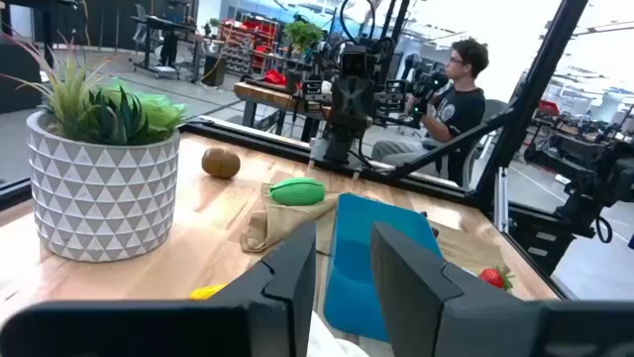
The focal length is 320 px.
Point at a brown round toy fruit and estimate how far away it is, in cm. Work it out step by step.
Pixel: (221, 162)
Endpoints: (203, 157), (238, 169)
Span in pixels = sqrt((238 - 203)**2 + (169 - 157)**2) = 37 px
True span ~ 6.2 cm
Depth = focal length * true span / span in pixels = 320 * 6.2 / 37 = 53.6 cm
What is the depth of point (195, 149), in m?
0.665
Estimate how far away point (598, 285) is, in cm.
245.9
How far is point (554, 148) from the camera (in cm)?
87.0
